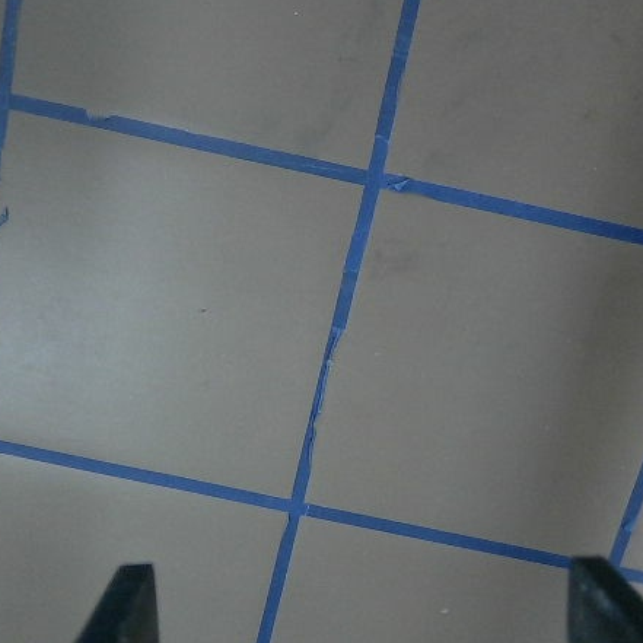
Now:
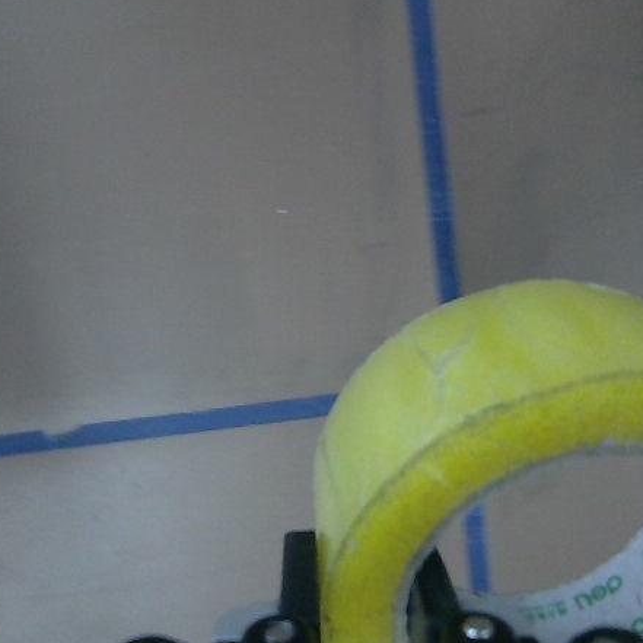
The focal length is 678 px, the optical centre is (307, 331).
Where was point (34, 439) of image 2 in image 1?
[77, 113]
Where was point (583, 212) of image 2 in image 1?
[495, 85]
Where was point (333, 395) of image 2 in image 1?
[286, 153]
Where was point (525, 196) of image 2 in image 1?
[460, 59]
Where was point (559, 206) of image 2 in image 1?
[480, 75]
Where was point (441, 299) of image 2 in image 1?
[380, 112]
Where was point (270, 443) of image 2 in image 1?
[234, 173]
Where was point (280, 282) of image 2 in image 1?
[277, 61]
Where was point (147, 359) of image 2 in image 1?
[171, 84]
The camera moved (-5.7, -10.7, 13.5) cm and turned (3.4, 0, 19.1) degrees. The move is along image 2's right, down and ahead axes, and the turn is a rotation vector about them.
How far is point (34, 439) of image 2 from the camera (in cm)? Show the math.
Same point in image 1: (77, 113)
Lens distortion: small
With the camera's turn undone = (77, 113) rotated by (-3.4, 0, -19.1) degrees = (29, 241)
Disparity in y = 241 - 439 = -198 px
Pixels from centre = 241 - 331 = -90 px
Depth = (focal length * move down - pixels from centre * move ahead) / disparity = (678 * (-10.7) - (-90) * 13.5) / (-198) = (-7254.6 - (-1215)) / (-198) = -6039.6 / (-198) = 30.5 cm
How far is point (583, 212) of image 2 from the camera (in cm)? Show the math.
Same point in image 1: (495, 85)
Lens distortion: small
With the camera's turn undone = (495, 85) rotated by (-3.4, 0, -19.1) degrees = (409, 82)
Disparity in x = 409 - 583 = -174 px
Pixels from centre = 409 - 307 = 102 px
Depth = (focal length * move right - pixels from centre * move ahead) / disparity = (678 * (-5.7) - 102 * 13.5) / (-174) = (-3864.6 - 1377) / (-174) = -5241.6 / (-174) = 30.1 cm
